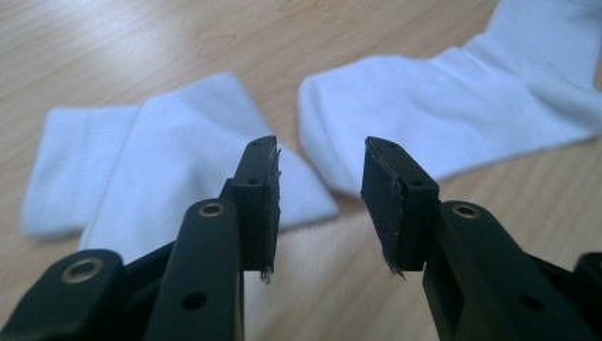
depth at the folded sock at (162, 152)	5.3 inches
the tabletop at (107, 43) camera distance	7.8 inches
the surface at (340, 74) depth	7.1 inches
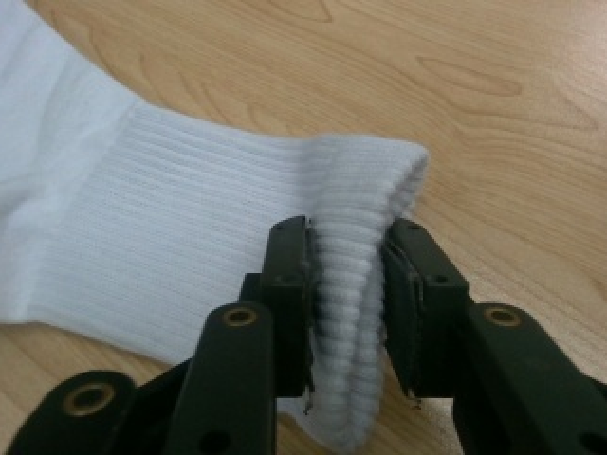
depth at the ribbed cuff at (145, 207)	5.0 inches
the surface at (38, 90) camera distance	5.8 inches
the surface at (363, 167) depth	3.9 inches
